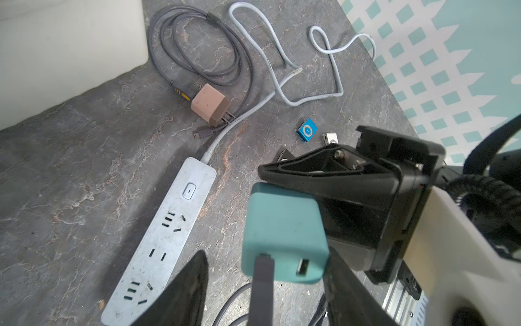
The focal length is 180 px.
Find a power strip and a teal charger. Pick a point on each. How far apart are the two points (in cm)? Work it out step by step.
Power strip: at (143, 281), depth ≈ 19.3 cm
Teal charger: at (285, 232), depth ≈ 8.8 cm
Difference in the image plane ≈ 16.3 cm
Depth difference = 19.3 − 8.8 = 10.5 cm
Total distance = √(difference in the image plane² + depth difference²) = √(16.3² + 10.5²) = 19.4 cm
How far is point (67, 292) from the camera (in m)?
0.187
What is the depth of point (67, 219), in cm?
19.7
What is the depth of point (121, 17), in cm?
17.0
